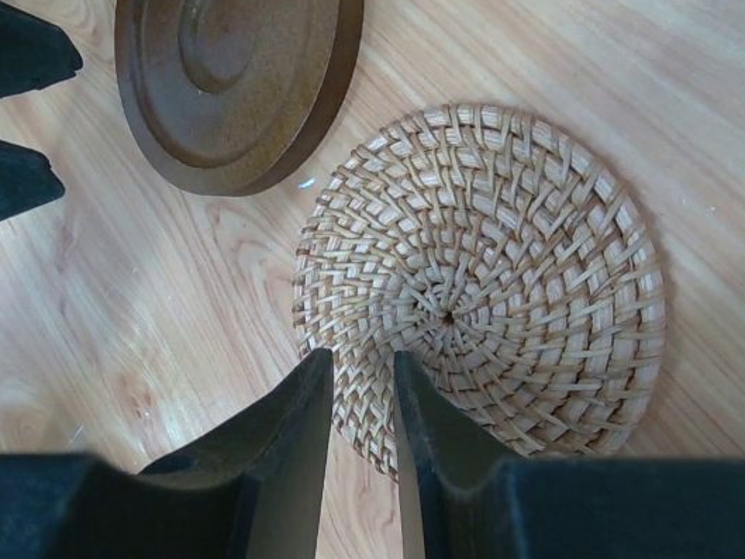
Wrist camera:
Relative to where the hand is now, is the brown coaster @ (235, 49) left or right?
Left
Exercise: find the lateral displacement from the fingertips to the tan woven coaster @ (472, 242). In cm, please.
2.8 centimeters right
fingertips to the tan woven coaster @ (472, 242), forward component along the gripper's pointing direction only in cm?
Approximately 1.8 centimeters
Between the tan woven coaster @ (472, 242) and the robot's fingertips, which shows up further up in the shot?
The tan woven coaster @ (472, 242)
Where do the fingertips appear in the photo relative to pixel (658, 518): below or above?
Above
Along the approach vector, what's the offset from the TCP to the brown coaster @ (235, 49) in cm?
Approximately 9.3 centimeters
